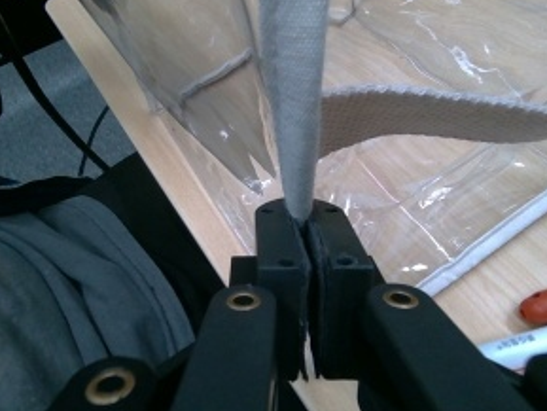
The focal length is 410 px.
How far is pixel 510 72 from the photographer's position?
1.020 ft

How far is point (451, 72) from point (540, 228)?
14.0 centimetres

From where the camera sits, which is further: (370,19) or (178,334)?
(370,19)

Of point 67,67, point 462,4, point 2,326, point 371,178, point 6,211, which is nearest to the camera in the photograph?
point 2,326

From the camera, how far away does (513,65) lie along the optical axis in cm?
31.4

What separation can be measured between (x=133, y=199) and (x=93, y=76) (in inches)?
5.01

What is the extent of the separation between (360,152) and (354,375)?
0.725 feet

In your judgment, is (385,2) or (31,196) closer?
(31,196)

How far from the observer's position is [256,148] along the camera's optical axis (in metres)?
0.301

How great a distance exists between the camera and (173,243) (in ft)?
1.031

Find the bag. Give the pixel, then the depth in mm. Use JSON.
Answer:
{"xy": [447, 175], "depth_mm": 268}

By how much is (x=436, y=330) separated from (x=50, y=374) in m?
0.217

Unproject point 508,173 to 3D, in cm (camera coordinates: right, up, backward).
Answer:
(14.8, 2.0, -26.3)

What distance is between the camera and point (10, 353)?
20.4 centimetres

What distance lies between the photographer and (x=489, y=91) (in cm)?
30.3

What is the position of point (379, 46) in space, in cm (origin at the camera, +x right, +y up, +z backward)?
(8.8, 13.3, -34.5)

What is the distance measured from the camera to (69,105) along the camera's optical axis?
4.411 ft

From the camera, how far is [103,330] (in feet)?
0.809
